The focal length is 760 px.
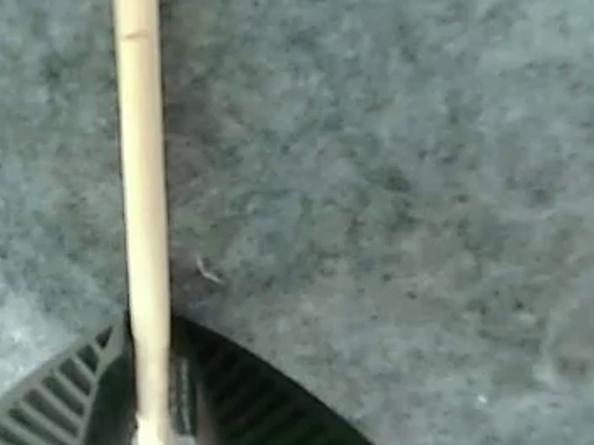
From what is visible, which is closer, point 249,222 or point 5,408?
point 5,408

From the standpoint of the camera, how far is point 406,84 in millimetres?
110

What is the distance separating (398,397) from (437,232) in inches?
1.24

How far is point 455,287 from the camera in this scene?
12.6cm

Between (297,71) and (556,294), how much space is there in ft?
0.18

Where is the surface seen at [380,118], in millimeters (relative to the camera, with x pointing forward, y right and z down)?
(112, 12, -15)

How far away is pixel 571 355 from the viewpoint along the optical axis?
0.13 m

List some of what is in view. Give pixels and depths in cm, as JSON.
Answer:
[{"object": "held chopstick", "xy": [138, 113], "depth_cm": 10.3}]

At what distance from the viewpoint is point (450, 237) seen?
0.12 m

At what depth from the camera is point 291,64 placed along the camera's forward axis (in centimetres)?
10.7

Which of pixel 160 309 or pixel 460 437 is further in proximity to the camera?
pixel 460 437

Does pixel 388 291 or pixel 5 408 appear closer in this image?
pixel 5 408

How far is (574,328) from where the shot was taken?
131mm

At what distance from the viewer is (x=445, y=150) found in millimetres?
115

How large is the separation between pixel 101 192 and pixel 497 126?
0.06 m

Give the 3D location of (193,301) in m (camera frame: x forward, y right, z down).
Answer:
(0.121, -0.017, 0.013)

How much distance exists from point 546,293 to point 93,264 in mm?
72

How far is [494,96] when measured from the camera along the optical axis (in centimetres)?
11.3
